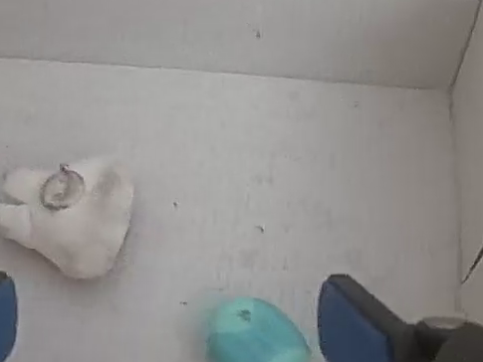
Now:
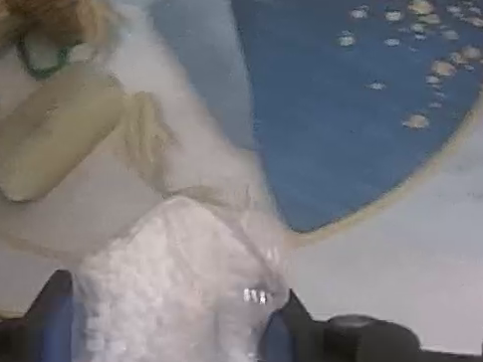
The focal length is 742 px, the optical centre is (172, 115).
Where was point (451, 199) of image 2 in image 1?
out of view
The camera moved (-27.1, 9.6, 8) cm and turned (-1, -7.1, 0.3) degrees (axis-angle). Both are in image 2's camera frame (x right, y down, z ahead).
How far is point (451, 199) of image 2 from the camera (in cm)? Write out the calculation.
In image 1: out of view, so can't triangulate
Estimated depth ≈ 20.9 cm
